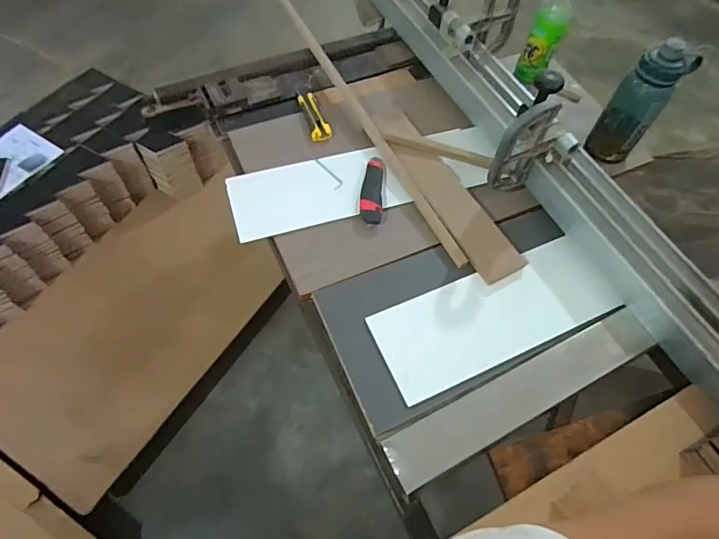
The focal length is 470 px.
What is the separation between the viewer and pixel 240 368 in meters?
1.553

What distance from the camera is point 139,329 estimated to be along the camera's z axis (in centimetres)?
163.6

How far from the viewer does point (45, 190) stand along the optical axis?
149.5cm

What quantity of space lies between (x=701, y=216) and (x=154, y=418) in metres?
2.325

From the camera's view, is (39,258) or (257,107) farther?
(39,258)

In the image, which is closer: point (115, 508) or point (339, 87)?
point (339, 87)

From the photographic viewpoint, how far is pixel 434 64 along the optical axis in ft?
3.128

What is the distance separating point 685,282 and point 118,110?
1.768 meters

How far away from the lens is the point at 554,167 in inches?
30.97

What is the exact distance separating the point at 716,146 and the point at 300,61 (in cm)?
218.8

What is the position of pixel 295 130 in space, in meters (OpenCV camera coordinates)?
(-0.124, -0.270, 0.912)

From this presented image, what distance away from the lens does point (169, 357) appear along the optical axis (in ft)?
5.329

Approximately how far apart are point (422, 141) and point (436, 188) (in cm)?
11.4

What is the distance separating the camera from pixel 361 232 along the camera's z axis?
2.651 feet

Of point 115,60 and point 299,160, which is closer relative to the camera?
point 299,160

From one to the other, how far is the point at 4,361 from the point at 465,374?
1.556 meters

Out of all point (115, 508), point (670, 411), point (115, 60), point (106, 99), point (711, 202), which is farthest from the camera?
point (115, 60)

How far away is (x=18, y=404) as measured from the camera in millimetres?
1514

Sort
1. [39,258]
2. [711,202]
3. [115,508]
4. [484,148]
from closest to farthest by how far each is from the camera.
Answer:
[484,148] < [115,508] < [39,258] < [711,202]

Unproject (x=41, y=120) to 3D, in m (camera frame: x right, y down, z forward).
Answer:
(-1.064, -0.501, 1.607)

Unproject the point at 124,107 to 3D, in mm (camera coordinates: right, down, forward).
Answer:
(-834, -577, 1689)

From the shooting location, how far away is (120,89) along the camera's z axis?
168.7cm

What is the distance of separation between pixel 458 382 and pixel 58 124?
5.316ft
